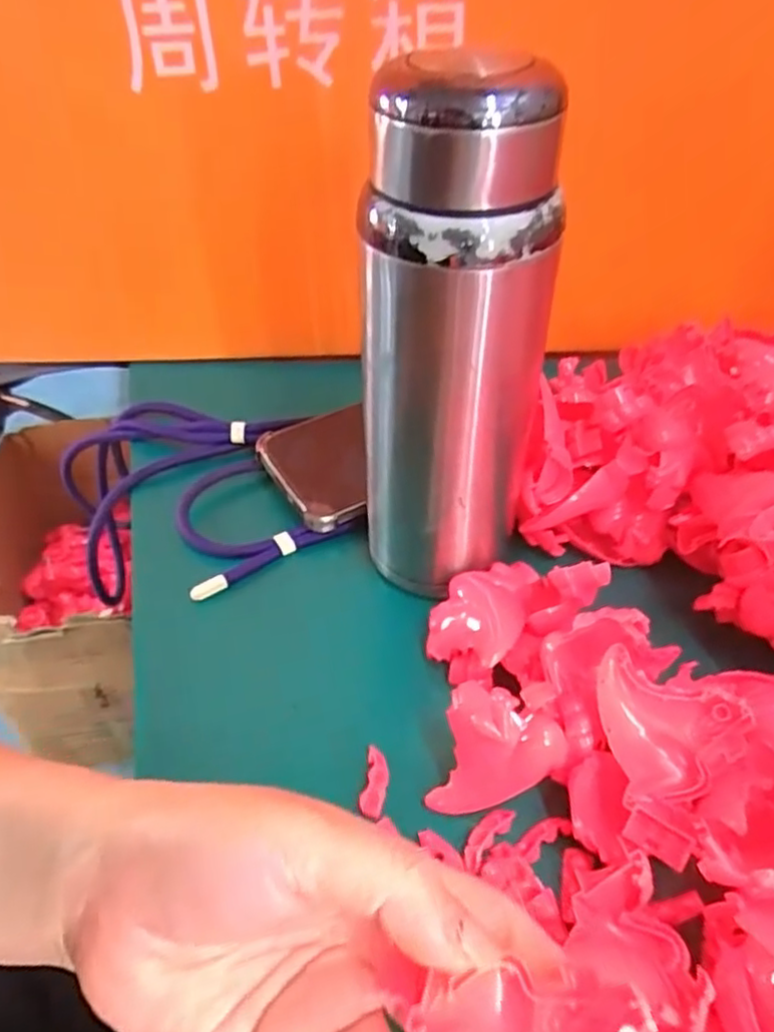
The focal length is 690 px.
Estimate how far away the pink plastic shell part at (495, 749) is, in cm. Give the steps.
Edge pixels: (426, 805), (561, 729)
Real span ≈ 6.5 cm
Span in pixels = √((561 − 426)² + (805 − 729)²) = 155 px
Depth = focal length × real span ÷ span in pixels = 690 × 6.5 ÷ 155 = 28.9 cm
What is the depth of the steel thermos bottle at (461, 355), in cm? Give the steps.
Edge pixels: (454, 48), (441, 594)
Real span ≈ 24.3 cm
Span in pixels = √((454 − 441)² + (594 − 48)²) = 546 px
Depth = focal length × real span ÷ span in pixels = 690 × 24.3 ÷ 546 = 30.7 cm
